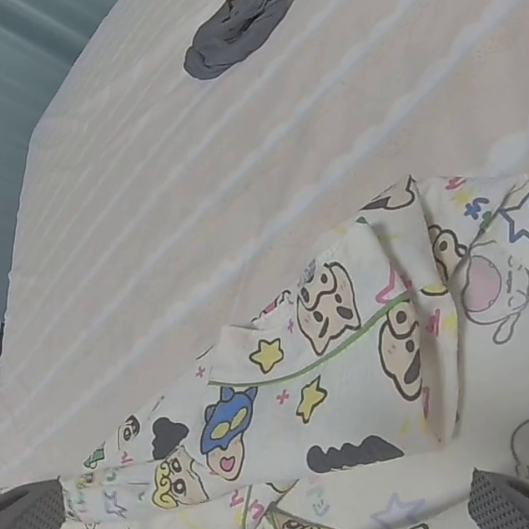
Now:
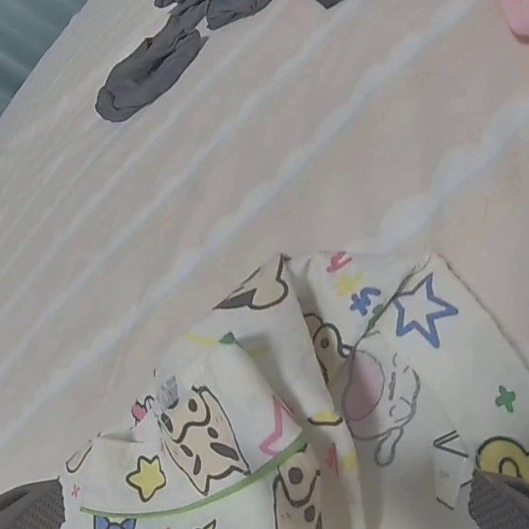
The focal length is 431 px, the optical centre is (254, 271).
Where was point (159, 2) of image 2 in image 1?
out of view
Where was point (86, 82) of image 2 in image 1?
[162, 44]
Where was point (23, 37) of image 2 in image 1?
[77, 6]
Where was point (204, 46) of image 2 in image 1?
[292, 6]
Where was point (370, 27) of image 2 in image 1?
out of view
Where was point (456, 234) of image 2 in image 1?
out of view
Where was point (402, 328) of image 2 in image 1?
[514, 236]
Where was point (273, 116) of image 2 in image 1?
[375, 68]
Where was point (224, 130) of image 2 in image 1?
[327, 82]
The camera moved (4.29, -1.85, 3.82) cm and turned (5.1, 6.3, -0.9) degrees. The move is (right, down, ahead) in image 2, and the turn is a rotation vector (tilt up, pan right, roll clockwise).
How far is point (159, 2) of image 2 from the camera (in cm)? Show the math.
In image 1: out of view, so can't triangulate
Estimated depth ≈ 43.9 cm
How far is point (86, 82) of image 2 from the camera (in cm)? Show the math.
In image 1: (162, 44)
Lens distortion: too large to triangulate
Estimated depth ≈ 56.5 cm
